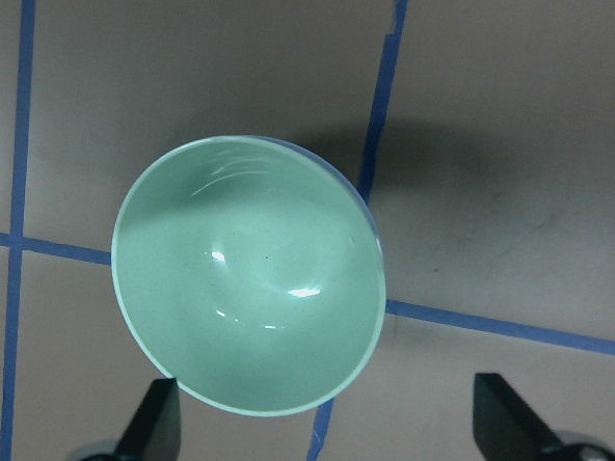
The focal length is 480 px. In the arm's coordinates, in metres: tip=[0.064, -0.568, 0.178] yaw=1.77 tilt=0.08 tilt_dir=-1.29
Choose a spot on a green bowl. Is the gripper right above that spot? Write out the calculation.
Green bowl: at (248, 266)
Going straight down, the gripper lands at: (325, 275)
Gap right in the picture ≈ -0.050 m
Gap up in the picture ≈ 0.003 m
Picture right, in the arm's axes = (cos(yaw), sin(yaw)) = (cos(1.77), sin(1.77)) = (-0.198, 0.980)
Picture up, in the arm's axes = (-sin(yaw), cos(yaw)) = (-0.980, -0.198)
Move = gap right × picture right + gap up × picture up = -0.050 × (-0.198, 0.980) + 0.003 × (-0.980, -0.198) = (0.007, -0.050) m
Target = tip + move = (0.064, -0.568) + (0.007, -0.050) = (0.071, -0.618) m
Length of the move = √(0.007² + (-0.050)²) = 0.050 m
Lined up (within 0.02 m)? 0.050 ≥ 0.02, so no
